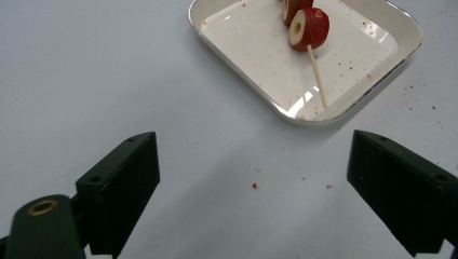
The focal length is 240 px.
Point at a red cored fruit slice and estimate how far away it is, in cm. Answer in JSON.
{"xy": [309, 29], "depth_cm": 17.3}
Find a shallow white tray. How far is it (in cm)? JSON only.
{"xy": [376, 35], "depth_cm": 20.5}
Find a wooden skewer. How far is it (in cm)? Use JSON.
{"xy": [309, 46], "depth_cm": 18.1}
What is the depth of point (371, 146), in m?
0.084
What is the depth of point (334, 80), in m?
0.181
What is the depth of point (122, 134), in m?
0.160
